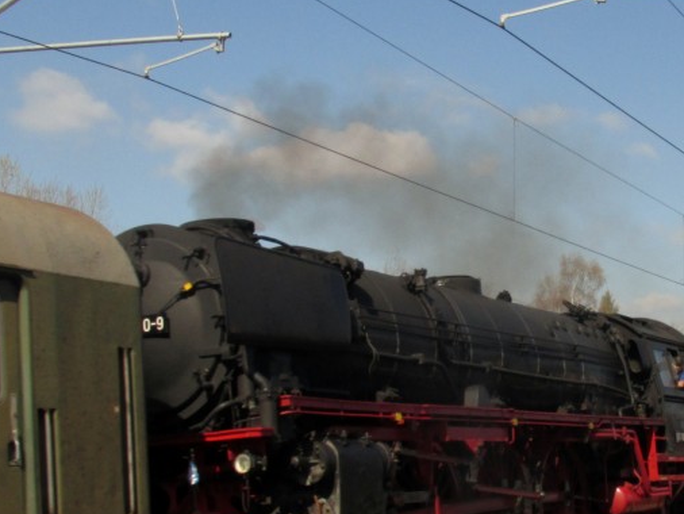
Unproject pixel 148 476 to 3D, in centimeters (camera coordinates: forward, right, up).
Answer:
(963, -151, -174)

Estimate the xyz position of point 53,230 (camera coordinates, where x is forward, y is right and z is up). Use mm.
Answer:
(9531, -2156, 183)

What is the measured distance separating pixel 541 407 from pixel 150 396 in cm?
688

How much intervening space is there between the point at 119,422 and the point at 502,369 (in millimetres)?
6950

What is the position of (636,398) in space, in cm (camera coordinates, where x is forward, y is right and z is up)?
(1890, 477, -230)

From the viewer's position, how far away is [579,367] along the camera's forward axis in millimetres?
17411

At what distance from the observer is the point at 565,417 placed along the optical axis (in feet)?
51.9

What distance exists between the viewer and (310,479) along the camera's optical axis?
1111 centimetres

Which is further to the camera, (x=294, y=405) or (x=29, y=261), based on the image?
(x=294, y=405)

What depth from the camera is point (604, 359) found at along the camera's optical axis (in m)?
18.5

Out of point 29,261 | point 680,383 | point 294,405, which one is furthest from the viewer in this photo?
point 680,383

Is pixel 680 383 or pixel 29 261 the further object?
pixel 680 383

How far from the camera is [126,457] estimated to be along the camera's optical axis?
9.49 metres

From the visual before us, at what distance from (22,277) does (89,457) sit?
1.41 meters

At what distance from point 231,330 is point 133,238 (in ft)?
5.05

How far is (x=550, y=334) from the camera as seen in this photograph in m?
17.1

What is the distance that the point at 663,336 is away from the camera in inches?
801

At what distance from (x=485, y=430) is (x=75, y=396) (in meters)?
6.25

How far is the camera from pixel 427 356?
45.3 ft

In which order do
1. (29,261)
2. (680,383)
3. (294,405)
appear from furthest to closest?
1. (680,383)
2. (294,405)
3. (29,261)

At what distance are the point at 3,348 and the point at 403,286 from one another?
630 cm

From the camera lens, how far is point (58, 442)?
895cm
